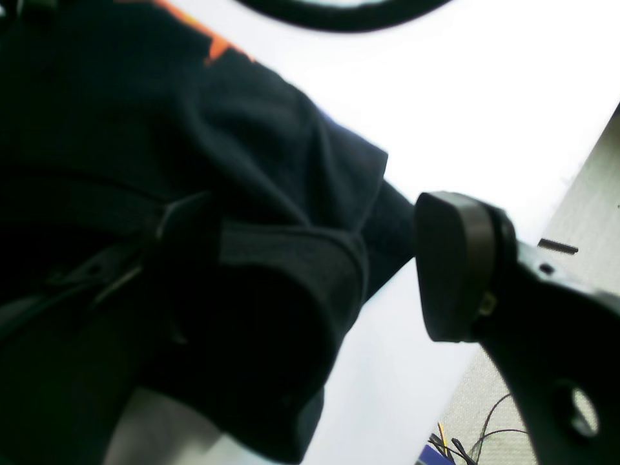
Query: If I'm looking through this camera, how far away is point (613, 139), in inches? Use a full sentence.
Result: The depth of point (613, 139) is 40.4 in.
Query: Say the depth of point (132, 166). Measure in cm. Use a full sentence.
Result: The range from the camera to point (132, 166) is 16.1 cm.
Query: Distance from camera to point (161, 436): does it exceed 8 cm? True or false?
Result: true
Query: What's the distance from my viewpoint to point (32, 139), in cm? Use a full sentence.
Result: Looking through the camera, point (32, 139) is about 15.7 cm away.
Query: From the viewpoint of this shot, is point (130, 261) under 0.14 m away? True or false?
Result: true
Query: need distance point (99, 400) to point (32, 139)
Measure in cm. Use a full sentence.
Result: From point (99, 400) to point (32, 139) it is 13.8 cm.
